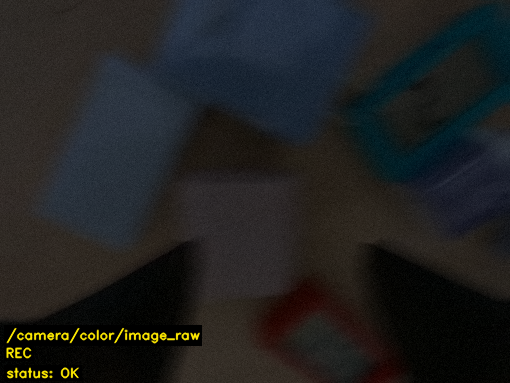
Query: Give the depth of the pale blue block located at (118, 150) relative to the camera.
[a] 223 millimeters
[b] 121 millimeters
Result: [b] 121 millimeters
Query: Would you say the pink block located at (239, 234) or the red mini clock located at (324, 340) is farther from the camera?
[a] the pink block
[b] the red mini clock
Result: [b] the red mini clock
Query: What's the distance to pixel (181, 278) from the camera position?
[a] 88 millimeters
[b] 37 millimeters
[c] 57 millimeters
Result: [a] 88 millimeters
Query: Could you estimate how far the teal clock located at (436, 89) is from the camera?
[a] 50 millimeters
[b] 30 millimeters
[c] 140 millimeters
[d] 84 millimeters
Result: [c] 140 millimeters
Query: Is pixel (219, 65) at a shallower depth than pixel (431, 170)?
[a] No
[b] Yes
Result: [b] Yes
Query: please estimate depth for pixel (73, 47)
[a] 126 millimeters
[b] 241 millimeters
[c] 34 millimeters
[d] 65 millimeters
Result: [a] 126 millimeters
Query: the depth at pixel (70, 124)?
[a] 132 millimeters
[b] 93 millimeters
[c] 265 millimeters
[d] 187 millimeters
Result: [a] 132 millimeters
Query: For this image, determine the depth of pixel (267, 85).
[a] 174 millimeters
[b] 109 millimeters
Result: [b] 109 millimeters
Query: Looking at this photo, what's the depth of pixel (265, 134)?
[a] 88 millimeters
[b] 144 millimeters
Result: [b] 144 millimeters
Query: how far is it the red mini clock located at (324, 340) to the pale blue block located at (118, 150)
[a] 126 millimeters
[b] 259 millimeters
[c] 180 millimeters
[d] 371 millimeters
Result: [a] 126 millimeters
